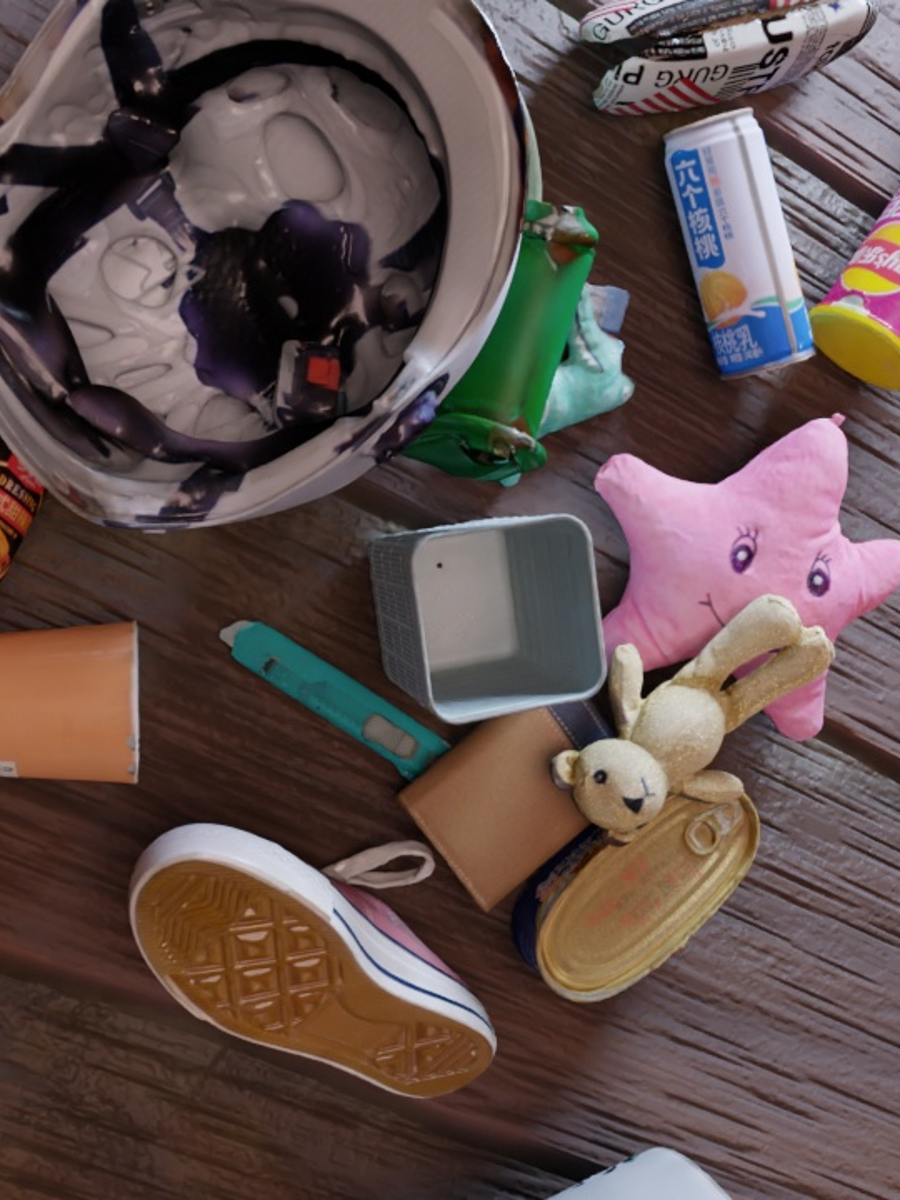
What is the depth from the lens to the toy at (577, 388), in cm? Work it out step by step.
Edges: (599, 286), (537, 467)
Physical size across the view ≈ 10.0 cm
Size in pixels = √((599 − 537)² + (467 − 286)²) = 191 px
Focal length ≈ 1530 px
Depth = focal length × physical size / size in pixels = 1530 × 10.0 / 191 = 80.1 cm
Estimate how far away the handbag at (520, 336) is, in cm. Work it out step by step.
Edges: (581, 208), (449, 474)
Physical size across the view ≈ 14.0 cm
Size in pixels = √((581 − 449)² + (474 − 208)²) = 297 px
Depth = focal length × physical size / size in pixels = 1530 × 14.0 / 297 = 72.1 cm
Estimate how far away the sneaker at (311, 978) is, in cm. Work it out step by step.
Edges: (131, 876), (494, 1056)
Physical size across the view ≈ 20.4 cm
Size in pixels = √((494 − 131)² + (1056 − 876)²) = 405 px
Depth = focal length × physical size / size in pixels = 1530 × 20.4 / 405 = 77.1 cm
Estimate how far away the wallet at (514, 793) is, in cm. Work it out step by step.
Edges: (433, 848), (603, 700)
Physical size across the view ≈ 12.1 cm
Size in pixels = √((603 − 433)² + (848 − 700)²) = 225 px
Depth = focal length × physical size / size in pixels = 1530 × 12.1 / 225 = 82.3 cm
